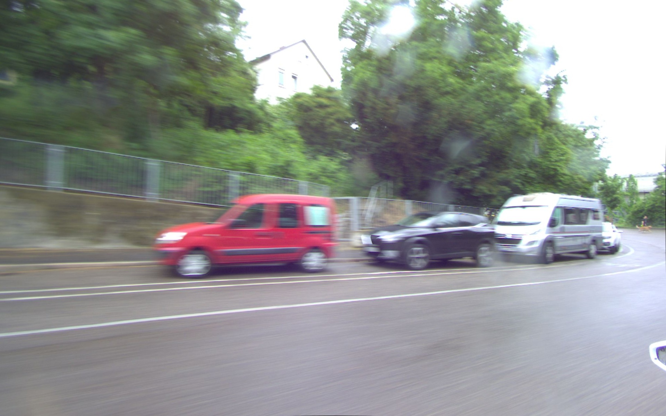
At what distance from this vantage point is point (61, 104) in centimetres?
1438

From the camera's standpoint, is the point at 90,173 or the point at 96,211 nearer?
the point at 96,211

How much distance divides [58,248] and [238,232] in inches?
200

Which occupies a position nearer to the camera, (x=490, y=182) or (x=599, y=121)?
(x=490, y=182)

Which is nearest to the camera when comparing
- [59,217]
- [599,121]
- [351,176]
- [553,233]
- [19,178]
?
[59,217]

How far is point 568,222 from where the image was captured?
42.4ft

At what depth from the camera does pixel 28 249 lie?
826 centimetres

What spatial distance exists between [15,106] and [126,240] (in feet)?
25.7

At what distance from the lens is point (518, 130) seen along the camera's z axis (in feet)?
50.1

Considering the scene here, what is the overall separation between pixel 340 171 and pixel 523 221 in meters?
7.89

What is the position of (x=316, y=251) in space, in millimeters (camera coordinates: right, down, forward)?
(-444, 940, 8171)

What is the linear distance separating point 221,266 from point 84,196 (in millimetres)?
4867

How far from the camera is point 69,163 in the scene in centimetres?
980

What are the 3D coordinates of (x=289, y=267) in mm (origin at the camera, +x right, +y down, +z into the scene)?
(-1073, 1286, 8029)

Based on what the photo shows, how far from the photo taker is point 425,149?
1588 cm

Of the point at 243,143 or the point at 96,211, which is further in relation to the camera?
the point at 243,143

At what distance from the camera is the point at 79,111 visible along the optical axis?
48.4 feet

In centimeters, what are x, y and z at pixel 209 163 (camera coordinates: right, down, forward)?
(-436, -158, 1182)

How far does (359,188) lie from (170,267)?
39.8ft

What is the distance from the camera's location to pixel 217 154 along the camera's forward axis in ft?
39.3

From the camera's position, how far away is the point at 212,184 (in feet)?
36.5

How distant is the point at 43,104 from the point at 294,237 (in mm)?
12509

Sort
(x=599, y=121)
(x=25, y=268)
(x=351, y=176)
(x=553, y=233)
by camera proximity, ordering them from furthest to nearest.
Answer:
(x=599, y=121) → (x=351, y=176) → (x=553, y=233) → (x=25, y=268)
